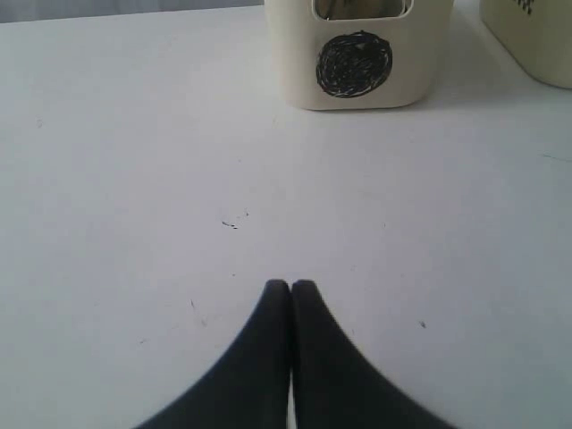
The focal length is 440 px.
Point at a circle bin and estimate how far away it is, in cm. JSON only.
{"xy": [357, 63], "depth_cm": 38.4}
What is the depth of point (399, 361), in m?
0.235
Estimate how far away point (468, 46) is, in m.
0.522
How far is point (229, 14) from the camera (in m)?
0.639
